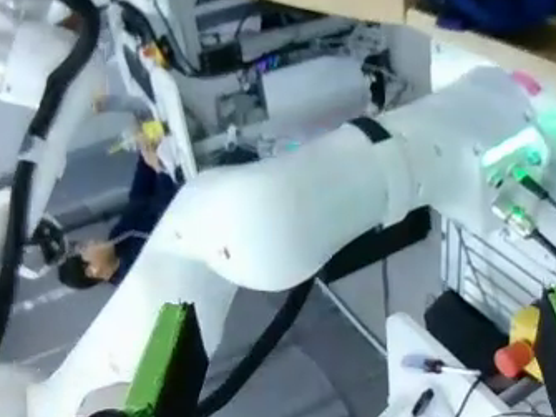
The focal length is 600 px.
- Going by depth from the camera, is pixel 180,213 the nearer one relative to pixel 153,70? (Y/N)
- Y
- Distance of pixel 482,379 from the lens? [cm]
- Relative to the camera, pixel 482,379 sits at a depth of 77.5 centimeters.
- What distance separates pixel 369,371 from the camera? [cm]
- Measured from the camera, pixel 369,371 is 323.0 centimeters away.
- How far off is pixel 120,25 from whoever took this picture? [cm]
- Measured from the camera, pixel 120,25 is 264.4 centimeters away.
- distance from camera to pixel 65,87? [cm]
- Pixel 65,87 has a depth from the camera of 59.8 centimeters.
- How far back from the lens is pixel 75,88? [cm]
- Pixel 75,88 sits 61.4 centimeters from the camera.
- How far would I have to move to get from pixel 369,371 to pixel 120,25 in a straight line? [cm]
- The segment joining pixel 369,371 and pixel 120,25 has a length of 220.3 centimeters.
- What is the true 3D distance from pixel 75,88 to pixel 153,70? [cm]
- Measured point to point, pixel 75,88 and pixel 153,70 are 166.3 centimeters apart.
